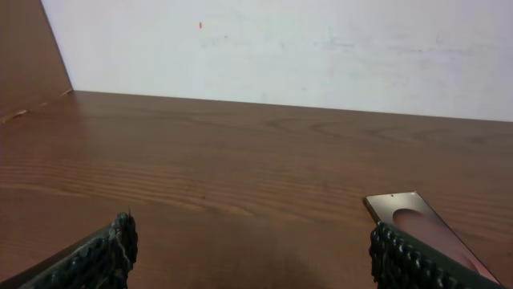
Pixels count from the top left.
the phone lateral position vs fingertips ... Right by 0.182 meters.
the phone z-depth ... 0.328 meters.
